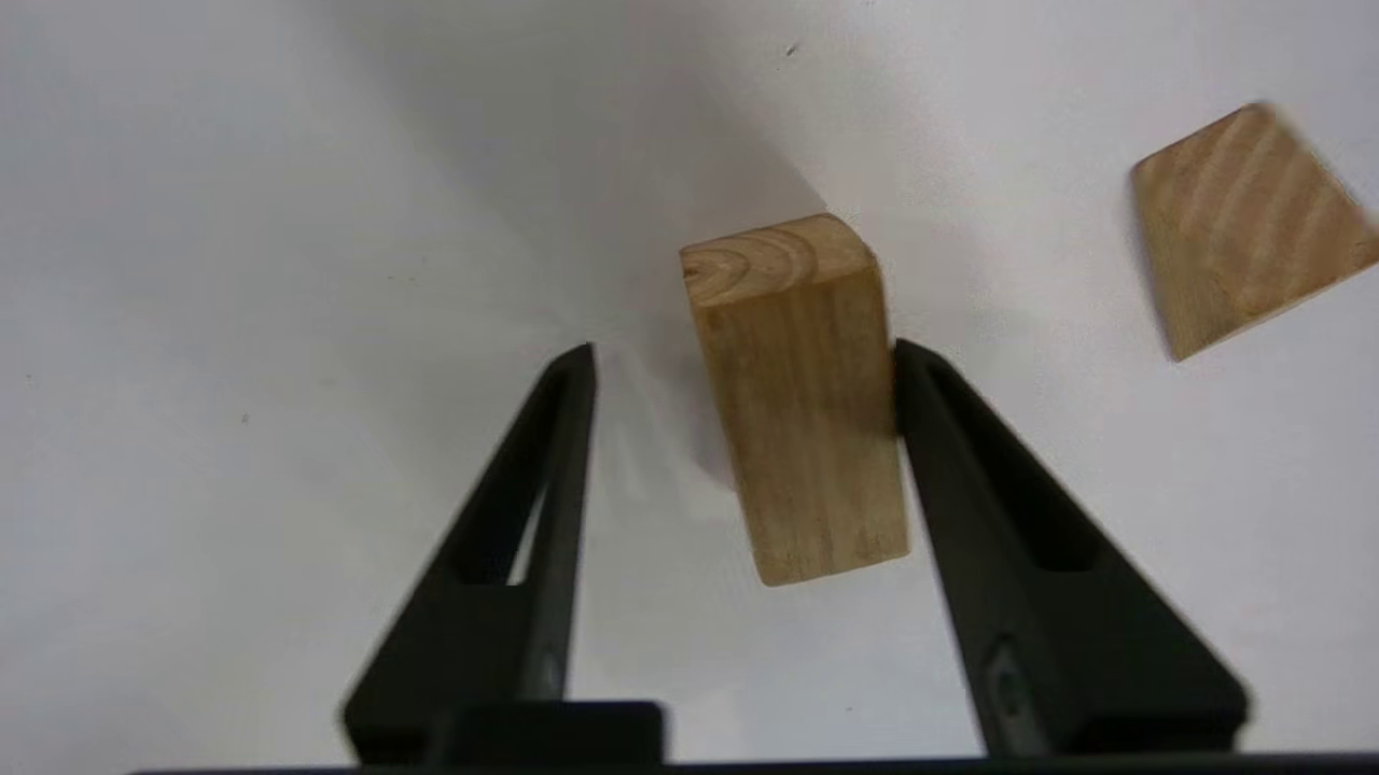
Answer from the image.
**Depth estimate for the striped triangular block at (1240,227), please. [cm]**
12.2 centimeters

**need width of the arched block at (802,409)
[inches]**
1.2 inches

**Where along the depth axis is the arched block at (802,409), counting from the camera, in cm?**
12.0 centimeters

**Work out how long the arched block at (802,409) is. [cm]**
6.8 centimeters

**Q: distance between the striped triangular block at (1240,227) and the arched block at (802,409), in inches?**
3.3 inches

